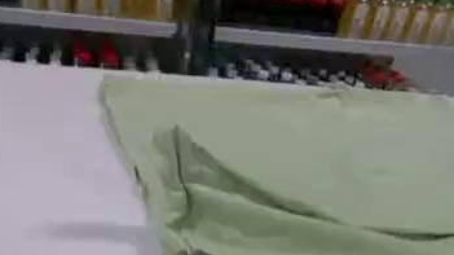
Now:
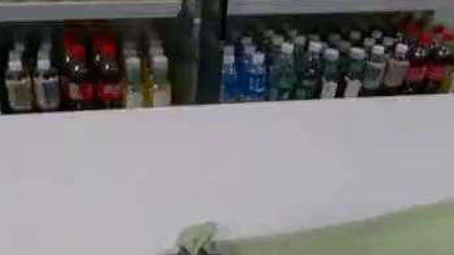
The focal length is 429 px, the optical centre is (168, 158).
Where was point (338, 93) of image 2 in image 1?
hidden
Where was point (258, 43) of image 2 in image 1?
[239, 68]
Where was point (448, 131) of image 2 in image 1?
[350, 105]
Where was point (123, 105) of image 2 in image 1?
hidden
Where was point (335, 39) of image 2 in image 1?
[305, 72]
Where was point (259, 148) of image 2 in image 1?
[222, 98]
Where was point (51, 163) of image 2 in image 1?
[88, 89]
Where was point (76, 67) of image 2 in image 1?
hidden
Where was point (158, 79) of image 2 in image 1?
hidden
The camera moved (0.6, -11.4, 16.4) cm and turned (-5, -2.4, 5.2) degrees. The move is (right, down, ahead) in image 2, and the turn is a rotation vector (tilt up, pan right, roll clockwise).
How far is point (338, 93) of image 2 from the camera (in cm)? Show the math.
Same point in image 1: hidden, so can't triangulate
Depth ≈ 124.8 cm
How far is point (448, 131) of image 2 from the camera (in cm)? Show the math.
Same point in image 1: (350, 105)
Lens distortion: small
With the camera's turn undone = (350, 105) rotated by (5, 2.4, -5.2) degrees = (367, 47)
Parallax in y = 47 - 131 = -84 px
Pixels from centre = 47 - 158 = -111 px
Depth = (focal length * move down - pixels from centre * move ahead) / parallax = (429 * (-11.4) - (-111) * 16.4) / (-84) = (-4890.6 - (-1820.4)) / (-84) = -3070.2 / (-84) = 36.5 cm
